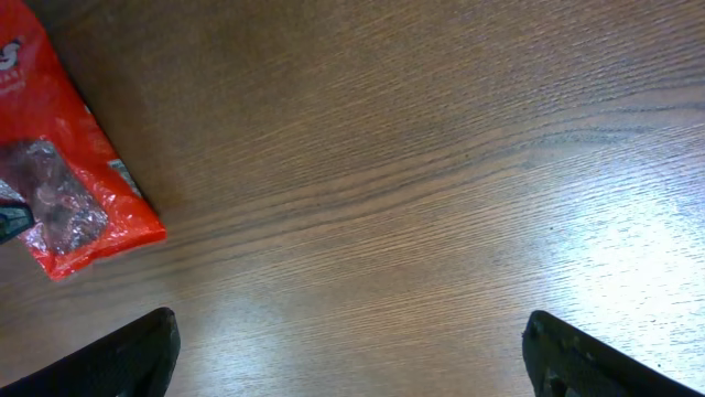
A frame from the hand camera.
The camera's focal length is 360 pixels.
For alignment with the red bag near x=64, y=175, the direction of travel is left.
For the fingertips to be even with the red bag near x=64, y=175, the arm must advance 0.147 m.
